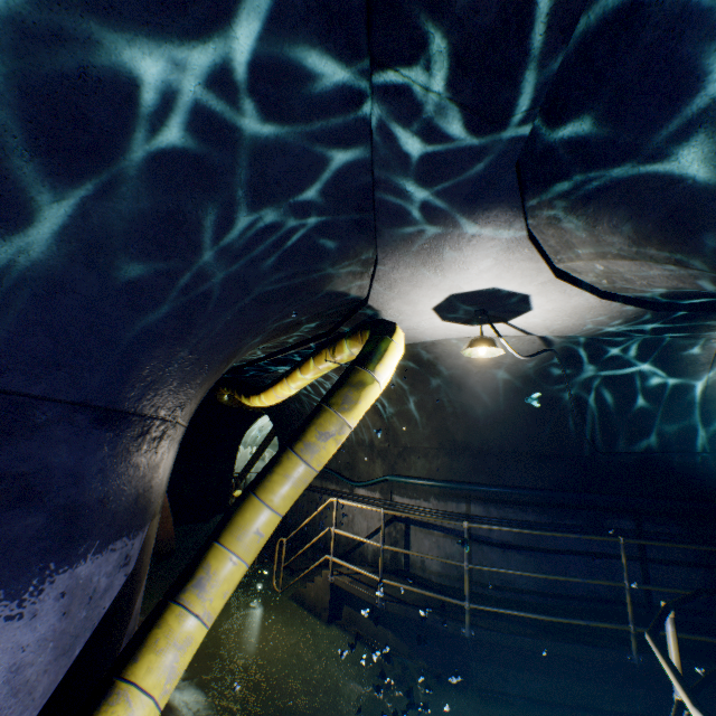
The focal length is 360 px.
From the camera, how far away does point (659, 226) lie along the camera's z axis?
226 centimetres

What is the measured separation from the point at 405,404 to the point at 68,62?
6.30m

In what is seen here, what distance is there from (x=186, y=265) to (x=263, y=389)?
4.99 m

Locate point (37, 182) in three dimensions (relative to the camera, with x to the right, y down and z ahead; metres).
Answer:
(-1.29, -0.70, 1.44)

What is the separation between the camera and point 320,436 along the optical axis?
10.5 ft

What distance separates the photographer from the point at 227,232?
2355 mm

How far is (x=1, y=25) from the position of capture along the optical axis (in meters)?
1.10

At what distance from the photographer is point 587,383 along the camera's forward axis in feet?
18.4

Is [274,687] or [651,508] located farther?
[651,508]

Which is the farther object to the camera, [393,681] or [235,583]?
[393,681]

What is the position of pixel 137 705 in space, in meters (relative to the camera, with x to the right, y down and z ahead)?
(-1.29, 2.02, 2.08)

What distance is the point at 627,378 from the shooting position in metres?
5.45

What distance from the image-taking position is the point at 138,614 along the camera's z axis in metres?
3.46

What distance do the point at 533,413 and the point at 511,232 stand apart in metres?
4.07

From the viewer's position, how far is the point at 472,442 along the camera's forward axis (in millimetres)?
6301

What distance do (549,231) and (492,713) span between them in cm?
549

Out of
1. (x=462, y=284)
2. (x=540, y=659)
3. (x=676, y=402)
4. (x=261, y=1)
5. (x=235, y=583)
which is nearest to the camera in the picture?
(x=261, y=1)

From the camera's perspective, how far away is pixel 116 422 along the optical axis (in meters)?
2.40

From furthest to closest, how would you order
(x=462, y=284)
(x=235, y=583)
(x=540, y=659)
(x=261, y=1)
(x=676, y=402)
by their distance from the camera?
(x=676, y=402)
(x=540, y=659)
(x=462, y=284)
(x=235, y=583)
(x=261, y=1)

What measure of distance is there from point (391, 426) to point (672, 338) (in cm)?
474

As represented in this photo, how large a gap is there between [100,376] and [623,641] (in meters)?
6.38

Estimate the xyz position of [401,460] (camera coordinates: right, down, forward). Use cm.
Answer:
(88, 209, 731)

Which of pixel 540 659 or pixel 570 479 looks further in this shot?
pixel 570 479
